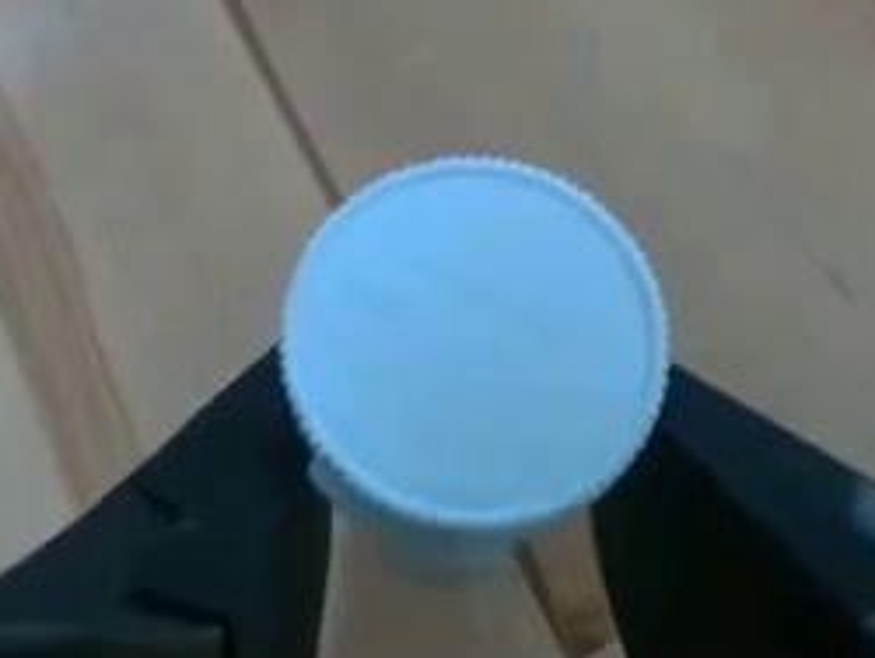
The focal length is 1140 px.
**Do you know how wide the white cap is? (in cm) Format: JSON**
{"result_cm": 2.6}

